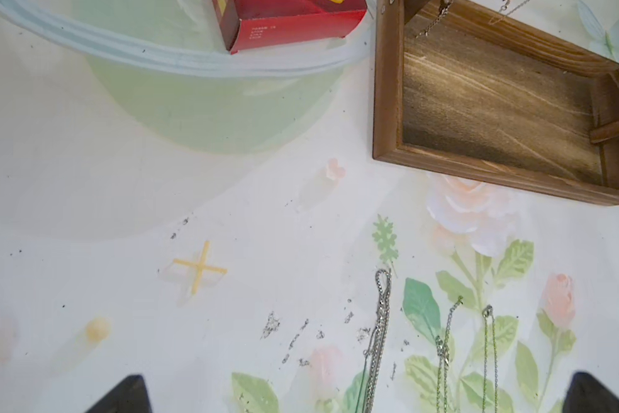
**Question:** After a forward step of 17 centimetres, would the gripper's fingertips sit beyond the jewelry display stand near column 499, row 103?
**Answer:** nope

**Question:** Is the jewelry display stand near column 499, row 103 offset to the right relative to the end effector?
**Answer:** yep

